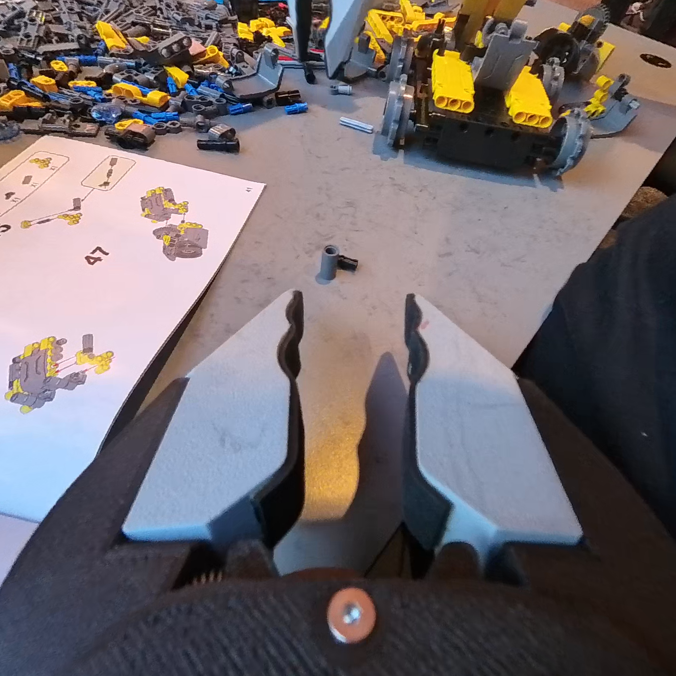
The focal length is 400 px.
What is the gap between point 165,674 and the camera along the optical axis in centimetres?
4.6

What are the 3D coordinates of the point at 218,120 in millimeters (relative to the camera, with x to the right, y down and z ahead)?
(-76, -141, 262)

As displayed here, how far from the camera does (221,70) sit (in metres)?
0.29

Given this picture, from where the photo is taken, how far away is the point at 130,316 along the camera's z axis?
0.16 metres

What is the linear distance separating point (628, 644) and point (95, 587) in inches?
2.77

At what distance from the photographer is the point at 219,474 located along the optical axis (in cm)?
7.3

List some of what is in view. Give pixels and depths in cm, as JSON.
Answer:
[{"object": "instruction sheet", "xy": [32, 320], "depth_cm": 15.2}, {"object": "small grey connector", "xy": [330, 262], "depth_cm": 18.3}]

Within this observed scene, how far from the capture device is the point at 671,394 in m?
0.12

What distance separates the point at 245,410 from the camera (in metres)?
0.09

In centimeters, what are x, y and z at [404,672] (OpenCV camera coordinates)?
(0.8, 3.7, 4.5)

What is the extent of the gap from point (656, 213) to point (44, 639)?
0.834 ft

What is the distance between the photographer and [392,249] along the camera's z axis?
0.21 metres

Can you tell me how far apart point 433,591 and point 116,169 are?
247 millimetres

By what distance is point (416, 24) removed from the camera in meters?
0.39
